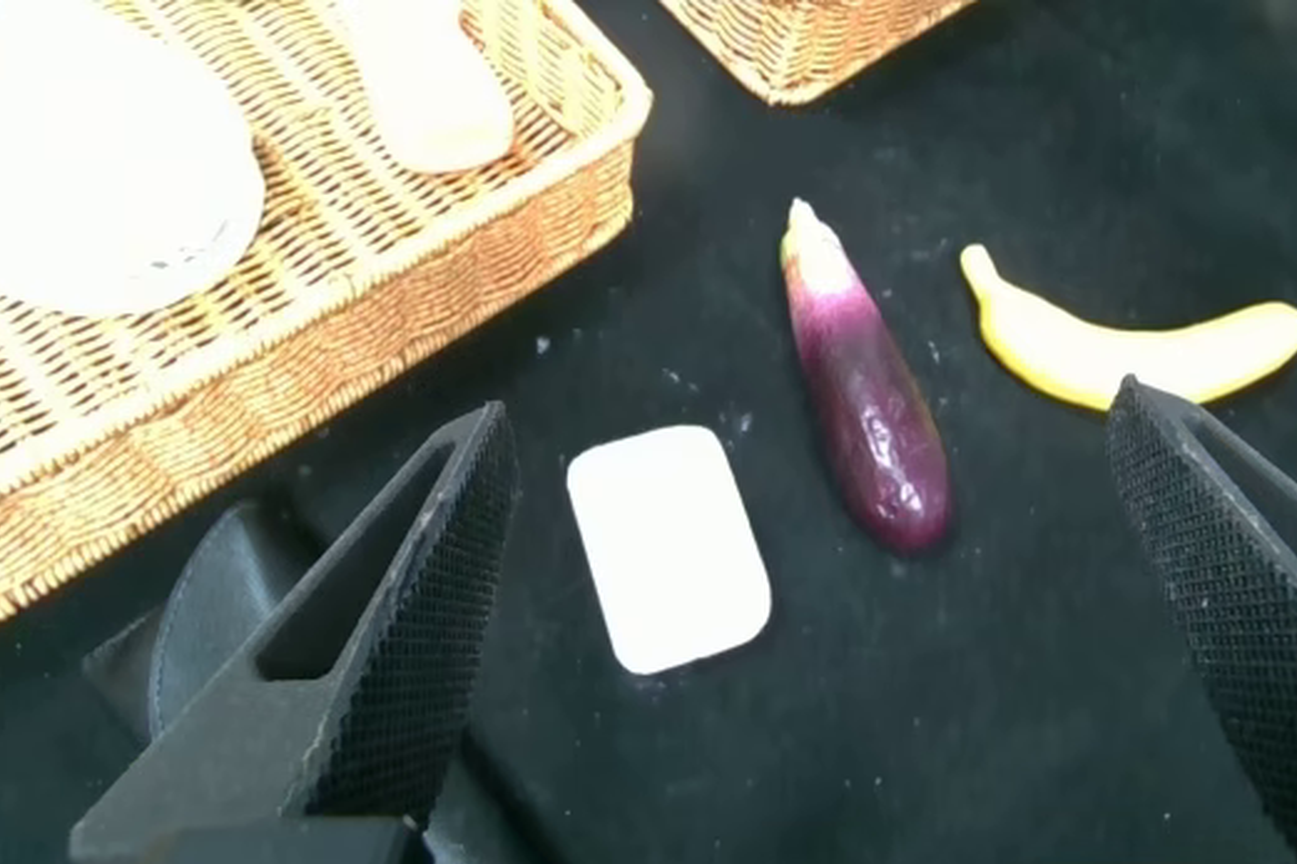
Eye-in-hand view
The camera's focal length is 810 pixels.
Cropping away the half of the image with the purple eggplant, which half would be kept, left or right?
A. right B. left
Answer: B
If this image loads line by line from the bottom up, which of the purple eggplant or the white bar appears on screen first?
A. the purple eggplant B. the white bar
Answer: B
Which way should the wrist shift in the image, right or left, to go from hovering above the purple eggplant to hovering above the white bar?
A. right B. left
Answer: B
